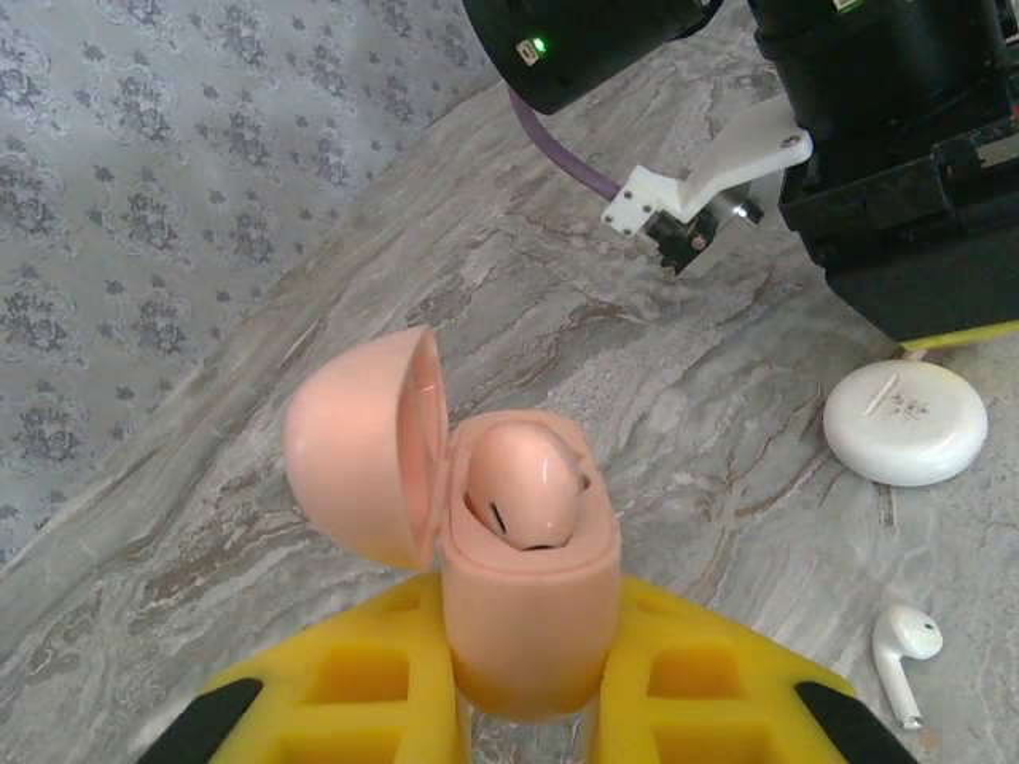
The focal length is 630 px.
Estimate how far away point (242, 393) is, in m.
0.459
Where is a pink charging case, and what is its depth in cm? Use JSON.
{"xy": [526, 613], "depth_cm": 6.2}
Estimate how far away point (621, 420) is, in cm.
28.9
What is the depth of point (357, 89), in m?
0.636
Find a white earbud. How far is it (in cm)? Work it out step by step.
Location: (905, 645)
Edge pixels: (890, 704), (915, 609)
Span in pixels = √((915 - 890)² + (704 - 609)²) = 98 px
Real span ≈ 2.8 cm
Depth = focal length × real span / span in pixels = 630 × 2.8 / 98 = 18.0 cm
